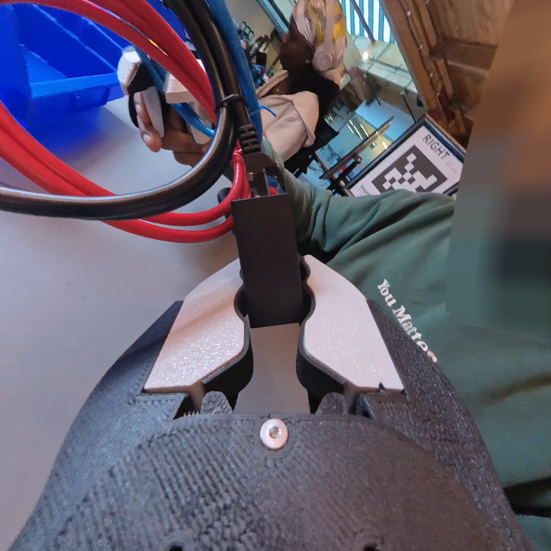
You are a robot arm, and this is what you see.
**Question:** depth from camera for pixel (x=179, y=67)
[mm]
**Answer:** 111

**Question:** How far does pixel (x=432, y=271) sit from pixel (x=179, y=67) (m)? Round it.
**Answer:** 0.32

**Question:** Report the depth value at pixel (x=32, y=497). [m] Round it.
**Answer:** 0.11

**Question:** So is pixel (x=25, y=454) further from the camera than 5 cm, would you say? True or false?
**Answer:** true

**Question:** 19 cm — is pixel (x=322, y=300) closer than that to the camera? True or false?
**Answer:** true

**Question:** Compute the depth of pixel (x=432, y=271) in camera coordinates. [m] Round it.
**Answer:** 0.29

